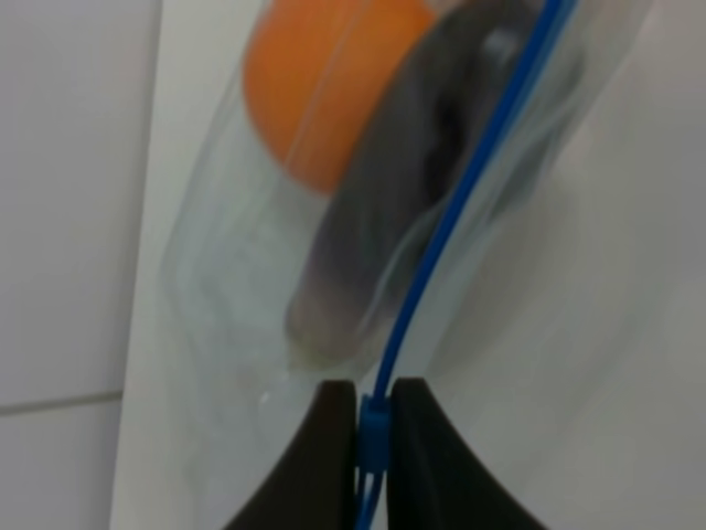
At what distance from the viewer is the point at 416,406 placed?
108 millimetres

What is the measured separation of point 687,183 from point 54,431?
332 millimetres

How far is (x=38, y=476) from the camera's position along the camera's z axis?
1.207 ft

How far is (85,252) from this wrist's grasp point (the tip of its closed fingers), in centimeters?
28.5

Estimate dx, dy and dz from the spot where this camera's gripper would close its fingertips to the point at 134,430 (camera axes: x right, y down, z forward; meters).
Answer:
(-0.120, 0.054, 0.227)

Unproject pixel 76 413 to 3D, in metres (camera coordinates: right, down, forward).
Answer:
(-0.155, 0.079, 0.372)

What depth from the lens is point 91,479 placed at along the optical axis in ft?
1.252

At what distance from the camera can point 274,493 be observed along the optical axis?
0.280 feet

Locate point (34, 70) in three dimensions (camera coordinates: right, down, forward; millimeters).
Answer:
(-162, -100, 338)

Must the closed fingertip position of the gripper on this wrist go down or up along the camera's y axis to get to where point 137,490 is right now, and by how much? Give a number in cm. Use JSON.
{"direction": "down", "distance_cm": 8.4}

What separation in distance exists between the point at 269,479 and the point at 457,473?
25 mm

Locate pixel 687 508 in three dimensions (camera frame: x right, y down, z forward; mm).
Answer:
(95, 69, 196)

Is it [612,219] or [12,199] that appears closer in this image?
[612,219]

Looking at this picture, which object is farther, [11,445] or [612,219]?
[11,445]

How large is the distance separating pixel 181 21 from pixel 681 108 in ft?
0.738

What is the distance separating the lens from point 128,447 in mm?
353

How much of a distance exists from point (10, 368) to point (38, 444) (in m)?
0.044

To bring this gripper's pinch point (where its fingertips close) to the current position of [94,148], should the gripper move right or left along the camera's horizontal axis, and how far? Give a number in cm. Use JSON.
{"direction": "left", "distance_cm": 14.1}

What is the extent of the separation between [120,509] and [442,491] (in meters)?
0.318

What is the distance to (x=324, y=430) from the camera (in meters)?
0.101

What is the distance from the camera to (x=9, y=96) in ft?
1.105

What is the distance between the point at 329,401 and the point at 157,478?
0.854 feet

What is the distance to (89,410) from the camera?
0.376m

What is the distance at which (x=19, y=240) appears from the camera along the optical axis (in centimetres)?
34.9
